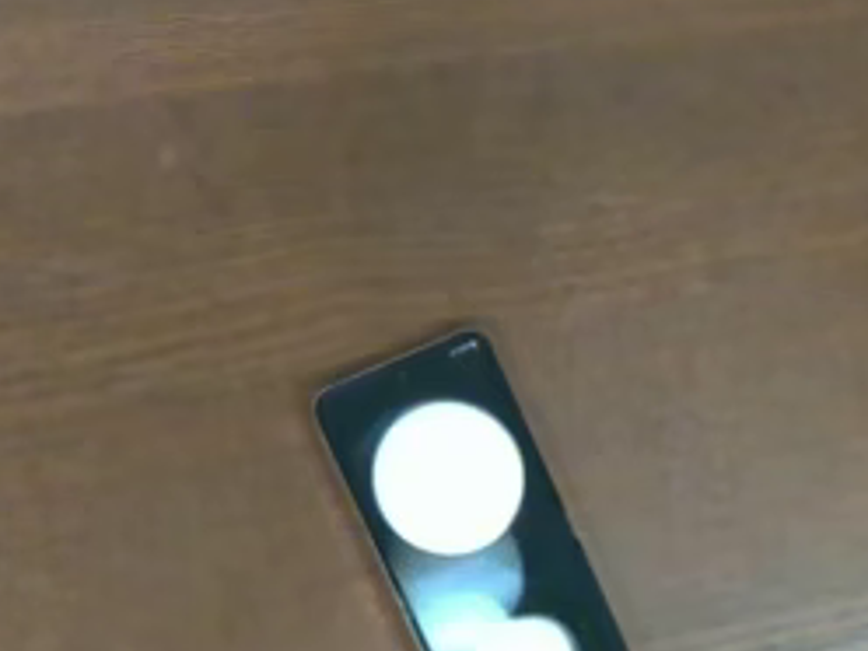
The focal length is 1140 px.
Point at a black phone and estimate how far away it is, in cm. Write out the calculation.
Pixel: (428, 432)
Edge pixels: (401, 602), (570, 526)
Apparent size = sqrt((570 - 401)^2 + (602 - 526)^2) = 185 px
True size ≈ 6.9 cm
Distance = focal length * true size / apparent size = 1140 * 6.9 / 185 = 42.5 cm
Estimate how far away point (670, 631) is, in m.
0.448
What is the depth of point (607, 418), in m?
0.446
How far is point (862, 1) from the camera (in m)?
0.493
